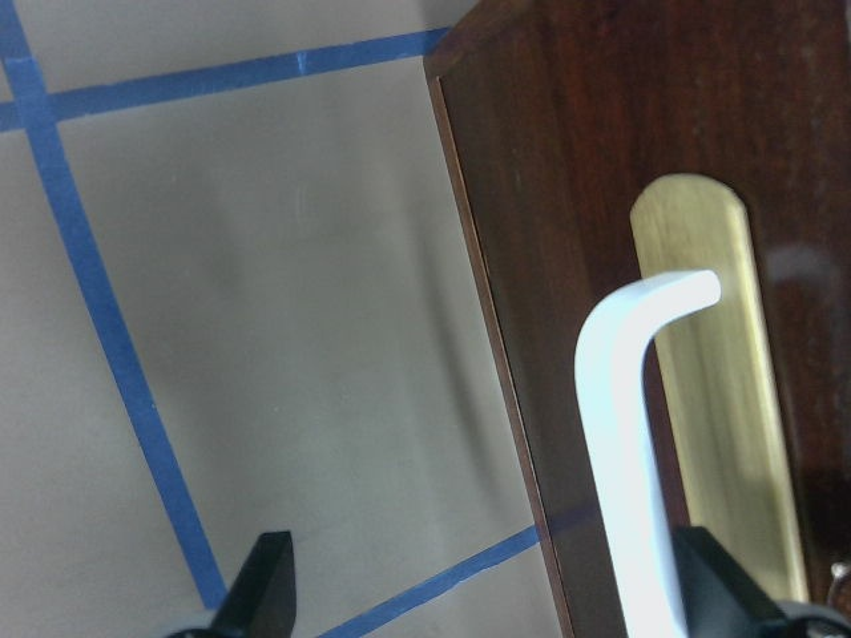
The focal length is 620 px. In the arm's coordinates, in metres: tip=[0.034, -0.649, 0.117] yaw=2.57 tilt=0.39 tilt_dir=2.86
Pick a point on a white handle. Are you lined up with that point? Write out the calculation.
White handle: pixel (618, 328)
Going straight down, the gripper lands at: (361, 453)
Offset right in the image ≈ 0.017 m
Offset up in the image ≈ 0.056 m
Image right, in the arm's axes = (cos(yaw), sin(yaw)) = (cos(2.57), sin(2.57)) = (-0.841, 0.541)
Image up, in the arm's axes = (-sin(yaw), cos(yaw)) = (-0.541, -0.841)
Move = offset right × image right + offset up × image up = 0.017 × (-0.841, 0.541) + 0.056 × (-0.541, -0.841) = (-0.045, -0.038) m
New position = tip + move = (0.034, -0.649) + (-0.045, -0.038) = (-0.011, -0.687) m
Length of the move = √((-0.045)² + (-0.038)²) = 0.059 m
Lined up (within 0.02 m)? 0.059 ≥ 0.02, so no
